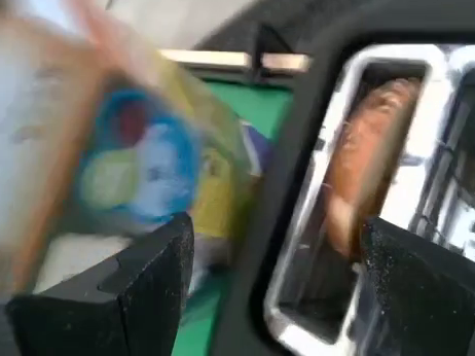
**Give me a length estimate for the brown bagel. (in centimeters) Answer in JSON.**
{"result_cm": 8.5}

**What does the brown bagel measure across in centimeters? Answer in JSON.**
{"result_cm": 2.7}

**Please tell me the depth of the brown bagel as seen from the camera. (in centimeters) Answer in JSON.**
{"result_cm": 14.8}

